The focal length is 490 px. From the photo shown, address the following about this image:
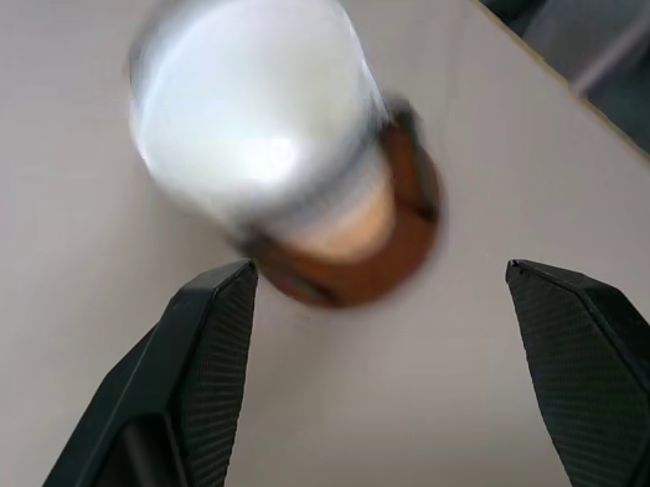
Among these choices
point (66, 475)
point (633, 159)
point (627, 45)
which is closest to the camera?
point (66, 475)

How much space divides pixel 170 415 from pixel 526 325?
0.231ft

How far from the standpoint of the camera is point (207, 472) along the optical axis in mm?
71

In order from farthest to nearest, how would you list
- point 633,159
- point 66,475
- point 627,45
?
point 627,45, point 633,159, point 66,475

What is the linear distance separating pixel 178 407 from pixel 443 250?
0.20 m

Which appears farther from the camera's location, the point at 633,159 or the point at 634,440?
the point at 633,159

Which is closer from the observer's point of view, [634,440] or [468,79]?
[634,440]

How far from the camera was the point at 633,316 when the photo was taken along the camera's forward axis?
71 millimetres

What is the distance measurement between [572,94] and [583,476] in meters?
0.22

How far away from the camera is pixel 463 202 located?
24.4 centimetres

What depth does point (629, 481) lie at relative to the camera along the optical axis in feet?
0.21

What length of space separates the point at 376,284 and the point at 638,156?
0.14 meters

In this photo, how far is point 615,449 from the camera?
66mm

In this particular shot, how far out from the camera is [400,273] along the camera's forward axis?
243 mm

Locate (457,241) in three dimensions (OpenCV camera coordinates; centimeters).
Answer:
(6.5, -0.1, 24.1)

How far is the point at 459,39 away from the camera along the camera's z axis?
26.4 cm

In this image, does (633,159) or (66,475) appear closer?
(66,475)

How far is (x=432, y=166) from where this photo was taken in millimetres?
251

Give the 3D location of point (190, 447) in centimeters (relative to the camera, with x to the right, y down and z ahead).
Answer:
(-1.8, 2.7, 6.4)

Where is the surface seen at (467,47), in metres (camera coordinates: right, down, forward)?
(0.077, -0.106, 0.262)

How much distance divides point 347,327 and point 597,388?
17.8cm

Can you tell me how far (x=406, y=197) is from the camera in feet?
0.82

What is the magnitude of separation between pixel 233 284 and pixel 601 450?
0.203ft
